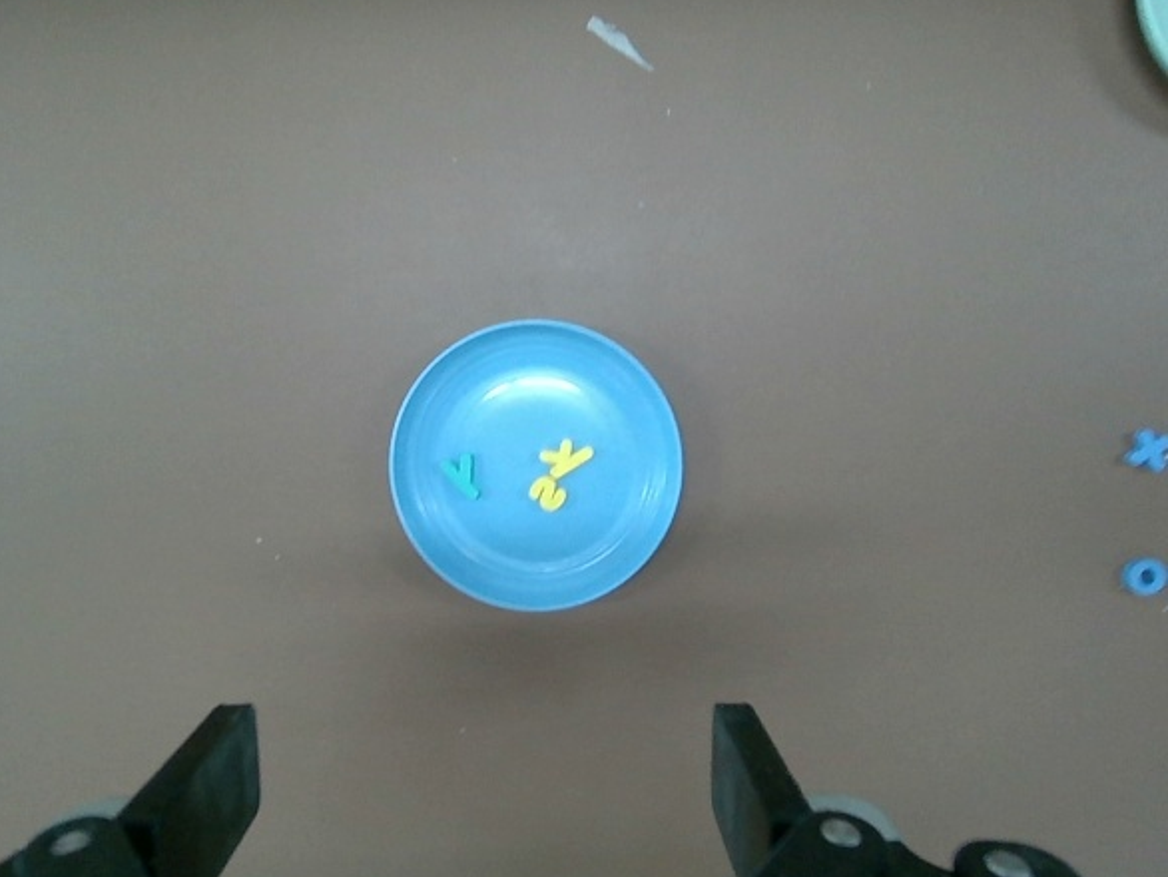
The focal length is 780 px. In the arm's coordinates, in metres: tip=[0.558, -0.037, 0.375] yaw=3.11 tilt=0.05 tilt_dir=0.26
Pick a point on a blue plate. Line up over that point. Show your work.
Blue plate: at (537, 439)
Spot straight below the gripper: (546, 464)
Gap right in the picture ≈ -0.006 m
Gap up in the picture ≈ 0.017 m
Picture right, in the arm's axes = (cos(yaw), sin(yaw)) = (cos(3.11), sin(3.11)) = (-1.000, 0.032)
Picture up, in the arm's axes = (-sin(yaw), cos(yaw)) = (-0.032, -1.000)
Move = gap right · picture right + gap up · picture up = -0.006 · (-1.000, 0.032) + 0.017 · (-0.032, -1.000) = (0.005, -0.017) m
Goal = tip + move = (0.558, -0.037) + (0.005, -0.017) = (0.563, -0.054) m
Distance to move = √(0.005² + (-0.017)²) = 0.018 m
Already lined up (within 0.02 m)? 0.018 < 0.02, so yes
